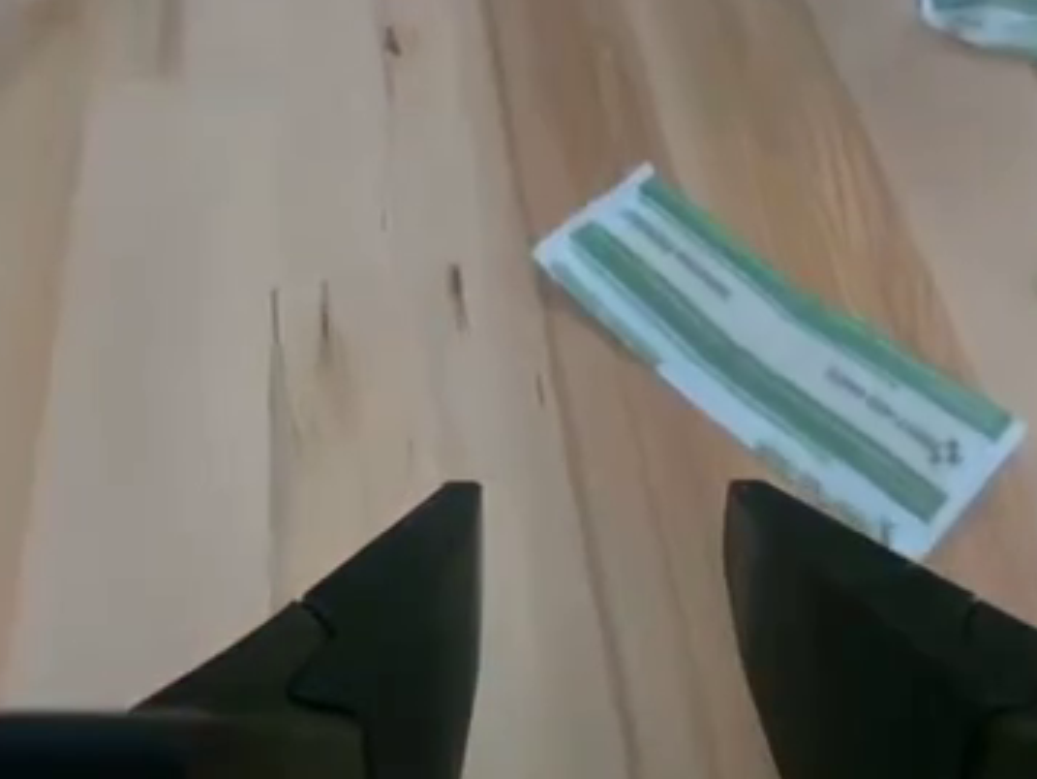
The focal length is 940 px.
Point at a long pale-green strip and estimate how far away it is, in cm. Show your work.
Position in the image: (797, 303)
Endpoints: (644, 195), (1000, 435)
Size in pixels = √((1000 − 644)² + (435 − 195)²) = 429 px
Physical size ≈ 8.1 cm
Distance = focal length × physical size ÷ size in pixels = 940 × 8.1 ÷ 429 = 17.7 cm
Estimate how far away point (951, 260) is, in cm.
18.7
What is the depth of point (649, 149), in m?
0.205
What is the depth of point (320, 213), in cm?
20.0
